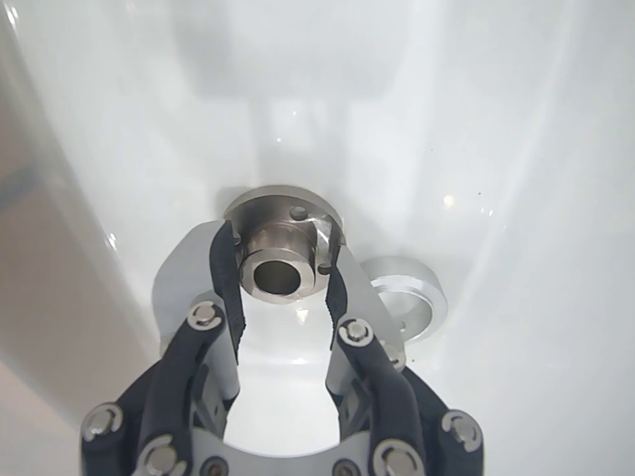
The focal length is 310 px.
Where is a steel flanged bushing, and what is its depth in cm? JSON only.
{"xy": [277, 270], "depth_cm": 12.4}
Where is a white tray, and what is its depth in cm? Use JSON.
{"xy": [460, 70], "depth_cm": 9.3}
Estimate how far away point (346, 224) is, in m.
0.129
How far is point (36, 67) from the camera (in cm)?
9.9
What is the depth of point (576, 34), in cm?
8.3
